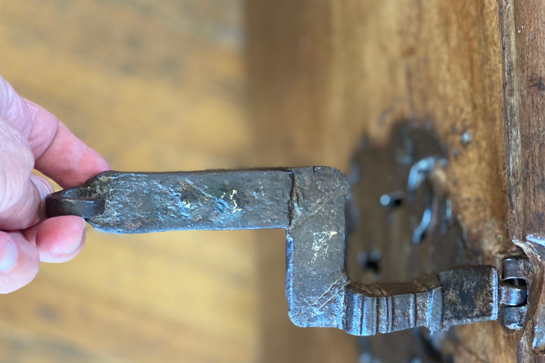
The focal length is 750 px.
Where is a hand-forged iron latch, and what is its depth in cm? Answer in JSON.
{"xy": [305, 244], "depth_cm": 26.9}
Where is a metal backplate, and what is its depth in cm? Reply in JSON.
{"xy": [405, 245], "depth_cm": 35.9}
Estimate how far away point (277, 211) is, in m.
0.267
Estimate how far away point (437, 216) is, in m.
0.329
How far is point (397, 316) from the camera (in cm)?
27.5
